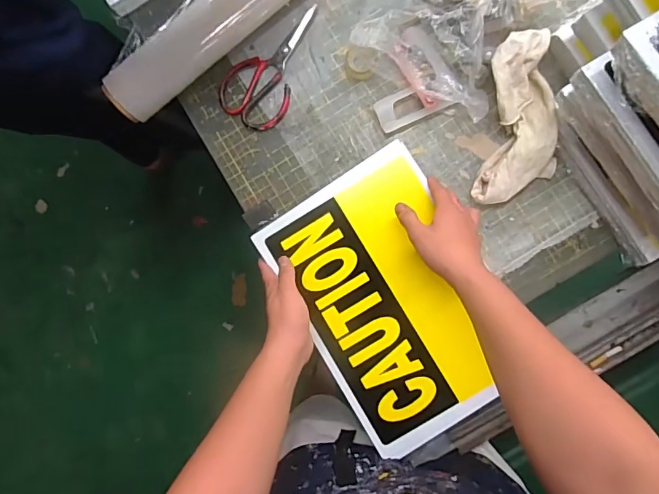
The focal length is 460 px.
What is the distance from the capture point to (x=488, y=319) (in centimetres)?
47.1

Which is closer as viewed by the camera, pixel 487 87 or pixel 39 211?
pixel 487 87

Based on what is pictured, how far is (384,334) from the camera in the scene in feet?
2.061

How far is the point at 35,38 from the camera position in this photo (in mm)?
679

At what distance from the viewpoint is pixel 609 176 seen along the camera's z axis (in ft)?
1.858

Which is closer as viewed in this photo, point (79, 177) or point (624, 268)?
point (624, 268)

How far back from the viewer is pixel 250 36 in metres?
0.691

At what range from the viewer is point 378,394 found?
2.072ft

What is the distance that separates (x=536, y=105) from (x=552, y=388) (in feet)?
1.293

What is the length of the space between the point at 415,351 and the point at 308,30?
1.645 feet

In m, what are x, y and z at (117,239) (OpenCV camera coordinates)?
(-0.711, -0.026, 1.550)

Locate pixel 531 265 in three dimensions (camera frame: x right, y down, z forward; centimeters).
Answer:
(28.7, 2.6, 64.3)

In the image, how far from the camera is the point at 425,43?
0.645m

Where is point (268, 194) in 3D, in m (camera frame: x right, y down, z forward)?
(-0.092, -0.080, 0.688)

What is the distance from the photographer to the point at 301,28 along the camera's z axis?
68.5 centimetres

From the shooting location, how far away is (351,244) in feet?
2.093

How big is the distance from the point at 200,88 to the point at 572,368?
0.620 m

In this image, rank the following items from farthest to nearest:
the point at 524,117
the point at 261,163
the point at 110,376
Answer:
the point at 110,376 > the point at 261,163 > the point at 524,117

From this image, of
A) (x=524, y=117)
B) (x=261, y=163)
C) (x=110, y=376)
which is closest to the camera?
(x=524, y=117)

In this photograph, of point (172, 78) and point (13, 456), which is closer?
point (172, 78)

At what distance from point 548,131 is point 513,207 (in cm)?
11.3

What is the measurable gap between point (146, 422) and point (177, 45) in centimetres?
122.2

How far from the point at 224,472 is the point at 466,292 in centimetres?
30.0
